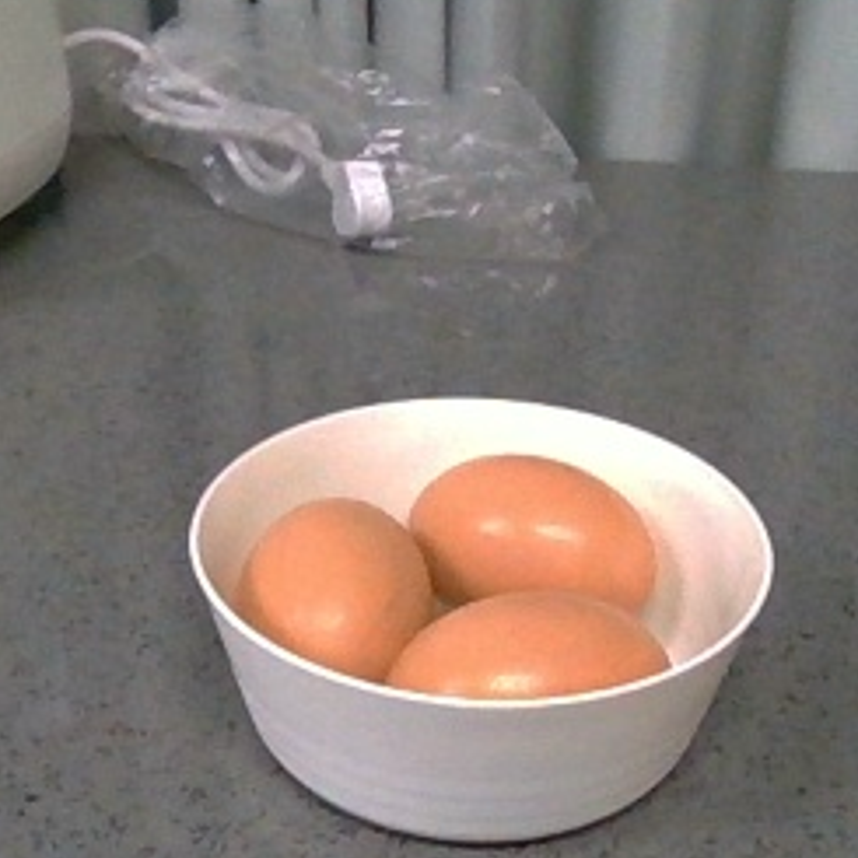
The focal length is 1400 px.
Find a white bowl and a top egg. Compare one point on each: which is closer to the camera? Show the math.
White bowl: at (439, 768), depth ≈ 25.1 cm
Top egg: at (502, 523), depth ≈ 30.4 cm
Depths: 25.1 < 30.4
Closer: white bowl
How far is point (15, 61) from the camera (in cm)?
51.8
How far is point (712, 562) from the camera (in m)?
0.29
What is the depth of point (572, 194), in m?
0.56
